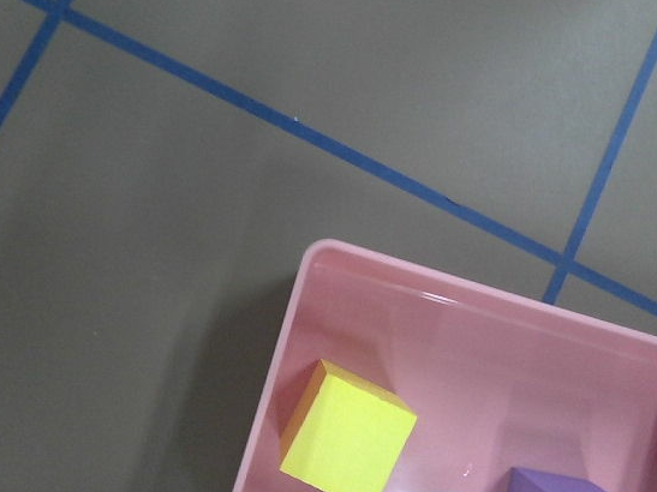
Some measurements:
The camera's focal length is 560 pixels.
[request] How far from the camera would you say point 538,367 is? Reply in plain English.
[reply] Point 538,367 appears at a camera distance of 40.5cm.
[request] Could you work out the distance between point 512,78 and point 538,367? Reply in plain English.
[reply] Measured in 3D, the distance from point 512,78 to point 538,367 is 21.4cm.
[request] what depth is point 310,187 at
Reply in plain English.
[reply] The photo places point 310,187 at a depth of 39.5cm.
